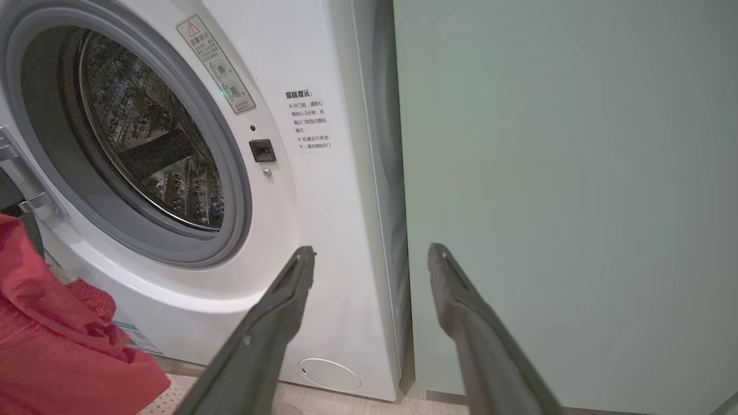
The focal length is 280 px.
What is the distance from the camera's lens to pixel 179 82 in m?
0.254

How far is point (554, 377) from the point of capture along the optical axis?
0.363m

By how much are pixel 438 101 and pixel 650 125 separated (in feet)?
0.479

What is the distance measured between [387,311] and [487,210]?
0.627 ft

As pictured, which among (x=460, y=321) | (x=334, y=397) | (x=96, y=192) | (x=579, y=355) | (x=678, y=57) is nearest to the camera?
(x=460, y=321)

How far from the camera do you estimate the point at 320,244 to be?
30.5 centimetres

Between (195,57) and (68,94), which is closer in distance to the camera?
(195,57)

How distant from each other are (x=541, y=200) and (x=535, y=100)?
0.275 feet

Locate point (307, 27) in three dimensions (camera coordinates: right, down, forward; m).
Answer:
(-0.042, -0.126, 0.192)

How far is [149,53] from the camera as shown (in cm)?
24.4

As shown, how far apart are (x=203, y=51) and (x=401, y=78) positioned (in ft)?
0.569

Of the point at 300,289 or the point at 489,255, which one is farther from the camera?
the point at 489,255

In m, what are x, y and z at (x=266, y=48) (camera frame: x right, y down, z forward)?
(-0.075, -0.119, 0.205)

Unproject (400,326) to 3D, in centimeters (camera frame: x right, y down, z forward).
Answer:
(4.6, 17.0, 40.8)

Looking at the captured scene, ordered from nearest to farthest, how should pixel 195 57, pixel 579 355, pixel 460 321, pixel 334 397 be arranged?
1. pixel 460 321
2. pixel 195 57
3. pixel 579 355
4. pixel 334 397

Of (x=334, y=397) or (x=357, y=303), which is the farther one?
(x=334, y=397)

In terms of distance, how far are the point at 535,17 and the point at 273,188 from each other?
262 millimetres

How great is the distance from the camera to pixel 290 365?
0.489m

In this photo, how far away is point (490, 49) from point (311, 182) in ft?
0.573

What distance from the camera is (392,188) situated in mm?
275

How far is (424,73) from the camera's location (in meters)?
0.197

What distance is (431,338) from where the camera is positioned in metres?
0.364

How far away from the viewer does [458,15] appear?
175mm
